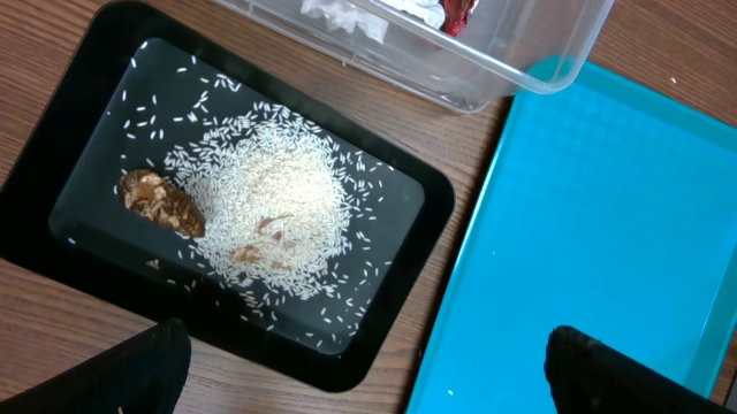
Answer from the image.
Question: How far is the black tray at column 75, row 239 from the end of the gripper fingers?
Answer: 11.0 inches.

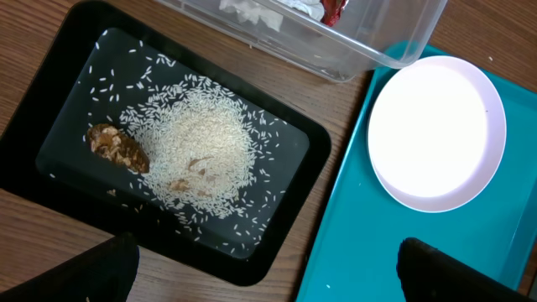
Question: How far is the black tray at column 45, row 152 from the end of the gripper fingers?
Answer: 11.2 inches.

